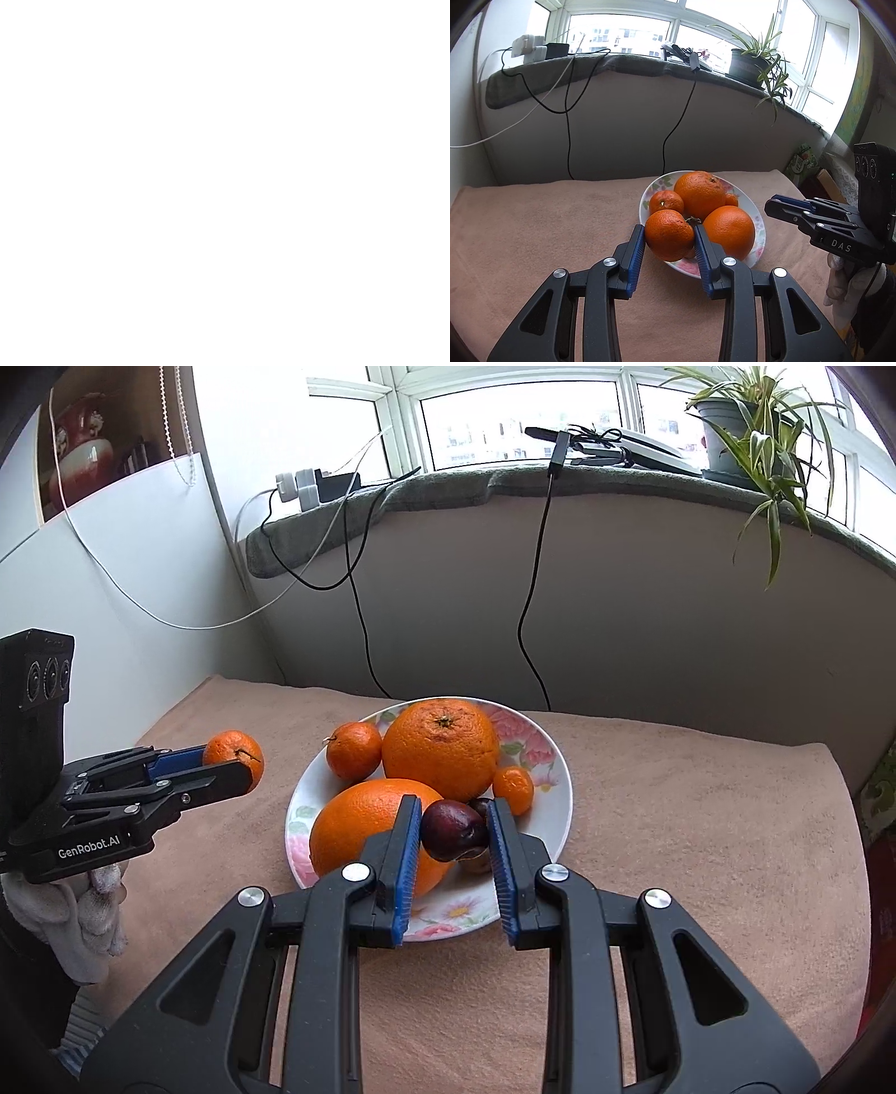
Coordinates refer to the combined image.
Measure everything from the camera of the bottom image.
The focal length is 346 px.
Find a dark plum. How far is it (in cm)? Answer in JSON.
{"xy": [452, 830], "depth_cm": 10.8}
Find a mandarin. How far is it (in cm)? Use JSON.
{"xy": [228, 750], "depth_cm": 15.5}
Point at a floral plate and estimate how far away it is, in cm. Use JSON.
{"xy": [552, 809], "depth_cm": 18.1}
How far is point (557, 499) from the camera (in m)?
0.275
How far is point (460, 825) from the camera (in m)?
0.109
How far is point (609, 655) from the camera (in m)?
0.360
